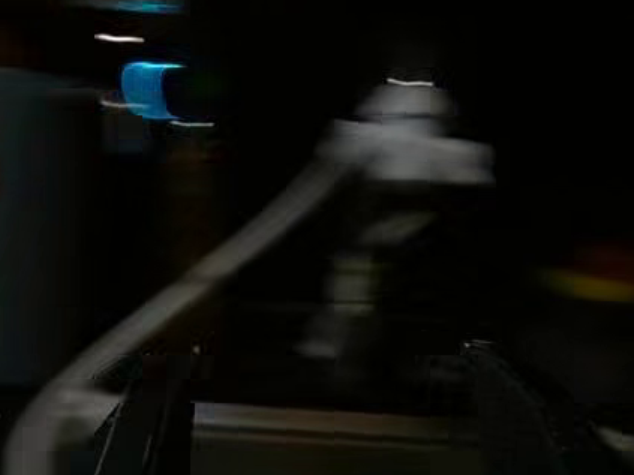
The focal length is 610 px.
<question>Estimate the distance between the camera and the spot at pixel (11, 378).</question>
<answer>440mm</answer>
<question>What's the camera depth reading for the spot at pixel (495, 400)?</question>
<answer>96mm</answer>
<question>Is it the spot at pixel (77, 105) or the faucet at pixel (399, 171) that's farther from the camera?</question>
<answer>the spot at pixel (77, 105)</answer>
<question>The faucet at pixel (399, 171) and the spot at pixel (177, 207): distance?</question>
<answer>210mm</answer>
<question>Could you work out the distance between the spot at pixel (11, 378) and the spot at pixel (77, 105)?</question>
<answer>209mm</answer>
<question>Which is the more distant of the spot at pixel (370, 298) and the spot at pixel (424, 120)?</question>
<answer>the spot at pixel (370, 298)</answer>
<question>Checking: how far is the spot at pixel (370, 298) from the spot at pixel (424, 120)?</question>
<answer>197mm</answer>
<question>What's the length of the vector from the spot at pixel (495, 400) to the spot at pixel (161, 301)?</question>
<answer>375mm</answer>
